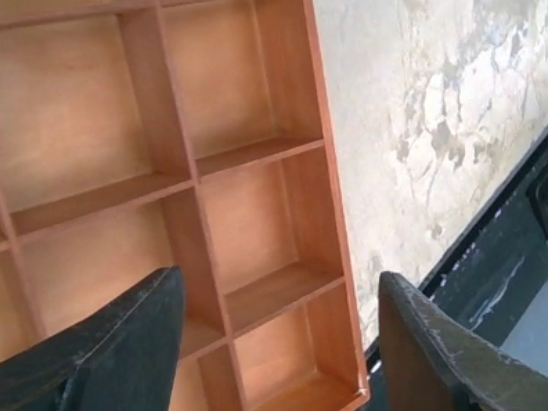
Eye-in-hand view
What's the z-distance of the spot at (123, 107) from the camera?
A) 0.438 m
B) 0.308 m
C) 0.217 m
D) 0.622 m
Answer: B) 0.308 m
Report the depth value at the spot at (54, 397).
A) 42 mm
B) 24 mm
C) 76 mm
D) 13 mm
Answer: C) 76 mm
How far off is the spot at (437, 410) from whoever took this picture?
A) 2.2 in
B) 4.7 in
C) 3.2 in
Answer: C) 3.2 in
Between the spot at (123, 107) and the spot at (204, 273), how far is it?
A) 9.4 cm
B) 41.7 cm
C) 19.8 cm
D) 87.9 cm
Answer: A) 9.4 cm
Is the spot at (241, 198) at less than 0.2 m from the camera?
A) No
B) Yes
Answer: A) No
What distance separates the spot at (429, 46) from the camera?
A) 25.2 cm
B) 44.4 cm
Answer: B) 44.4 cm
